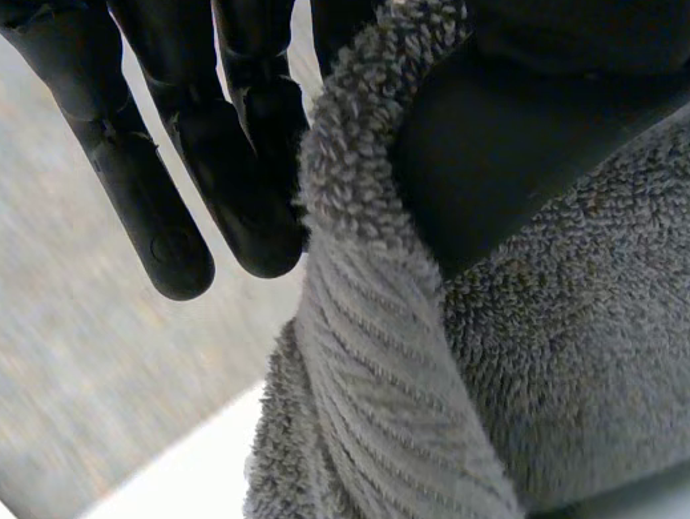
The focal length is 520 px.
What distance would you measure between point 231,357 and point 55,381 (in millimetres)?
200

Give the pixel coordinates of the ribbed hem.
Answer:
[394, 411]

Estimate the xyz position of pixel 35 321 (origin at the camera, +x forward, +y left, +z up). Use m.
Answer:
(0.570, 0.348, -0.069)

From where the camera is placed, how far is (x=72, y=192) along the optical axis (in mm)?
574

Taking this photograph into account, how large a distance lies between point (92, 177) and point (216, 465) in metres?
0.342

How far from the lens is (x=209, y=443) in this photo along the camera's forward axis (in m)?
0.557

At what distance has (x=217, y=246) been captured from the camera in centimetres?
60.9

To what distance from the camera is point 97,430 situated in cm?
58.8

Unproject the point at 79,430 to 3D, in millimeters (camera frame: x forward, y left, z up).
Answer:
(583, 308, -198)

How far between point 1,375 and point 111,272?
0.546ft

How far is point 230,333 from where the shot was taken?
61.8 centimetres

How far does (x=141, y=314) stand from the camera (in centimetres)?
59.5

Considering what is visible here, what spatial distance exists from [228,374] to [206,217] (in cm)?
18.9

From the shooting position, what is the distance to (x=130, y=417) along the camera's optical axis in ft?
1.955

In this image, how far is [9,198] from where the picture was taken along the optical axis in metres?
0.560
